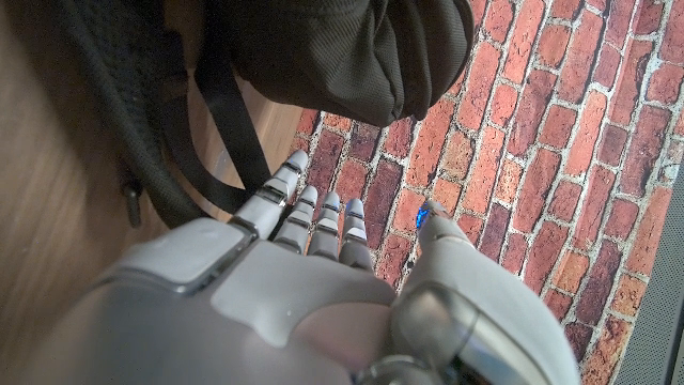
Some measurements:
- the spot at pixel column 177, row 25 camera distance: 14 centimetres
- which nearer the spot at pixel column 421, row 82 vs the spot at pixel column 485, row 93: the spot at pixel column 421, row 82
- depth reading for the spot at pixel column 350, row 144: 51 centimetres
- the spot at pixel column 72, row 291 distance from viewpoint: 13 centimetres
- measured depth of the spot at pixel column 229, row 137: 18 centimetres
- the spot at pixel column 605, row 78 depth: 54 centimetres
